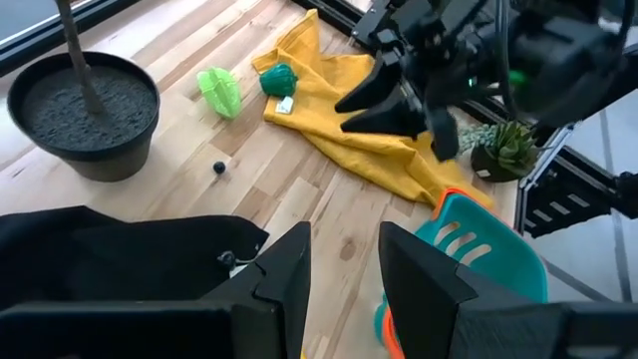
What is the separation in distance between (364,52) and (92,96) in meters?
0.492

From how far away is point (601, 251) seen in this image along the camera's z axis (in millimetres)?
1940

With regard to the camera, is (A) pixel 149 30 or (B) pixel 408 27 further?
(A) pixel 149 30

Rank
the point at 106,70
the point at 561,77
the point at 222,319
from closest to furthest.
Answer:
the point at 222,319
the point at 561,77
the point at 106,70

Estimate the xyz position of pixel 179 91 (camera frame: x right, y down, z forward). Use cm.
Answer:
(-20.2, -13.0, 45.9)

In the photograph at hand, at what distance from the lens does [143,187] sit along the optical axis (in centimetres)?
38.1

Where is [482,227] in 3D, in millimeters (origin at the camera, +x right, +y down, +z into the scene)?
(221, 62, 439)

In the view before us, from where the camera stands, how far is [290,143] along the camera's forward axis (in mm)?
483

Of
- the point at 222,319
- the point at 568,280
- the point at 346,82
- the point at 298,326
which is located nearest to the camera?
the point at 222,319

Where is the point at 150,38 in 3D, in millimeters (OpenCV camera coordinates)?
(-259, -218, 485)

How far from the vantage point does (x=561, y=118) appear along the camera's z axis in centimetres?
26.3

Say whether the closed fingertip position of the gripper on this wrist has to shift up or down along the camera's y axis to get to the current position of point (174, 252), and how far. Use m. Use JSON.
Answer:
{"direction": "down", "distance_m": 0.057}

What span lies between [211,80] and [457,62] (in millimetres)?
313

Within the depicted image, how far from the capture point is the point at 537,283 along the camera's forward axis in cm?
39.1

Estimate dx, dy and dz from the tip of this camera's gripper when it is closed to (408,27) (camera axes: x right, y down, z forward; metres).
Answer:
(0.067, -0.156, 0.174)

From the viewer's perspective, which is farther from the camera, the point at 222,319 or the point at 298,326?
the point at 298,326

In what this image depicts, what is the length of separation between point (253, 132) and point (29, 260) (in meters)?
0.285

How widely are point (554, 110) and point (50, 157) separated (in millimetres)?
507

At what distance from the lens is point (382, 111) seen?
1.067 feet

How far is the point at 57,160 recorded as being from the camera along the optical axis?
14.25 inches

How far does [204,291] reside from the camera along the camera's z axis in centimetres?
34.7

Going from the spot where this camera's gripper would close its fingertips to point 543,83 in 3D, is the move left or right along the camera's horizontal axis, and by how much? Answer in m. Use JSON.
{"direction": "right", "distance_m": 0.161}

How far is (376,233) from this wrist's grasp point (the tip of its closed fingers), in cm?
36.0

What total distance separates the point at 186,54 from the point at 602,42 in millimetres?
497

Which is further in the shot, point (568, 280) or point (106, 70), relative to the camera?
point (568, 280)

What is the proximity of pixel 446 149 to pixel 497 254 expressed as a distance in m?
0.244

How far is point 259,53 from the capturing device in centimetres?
54.8
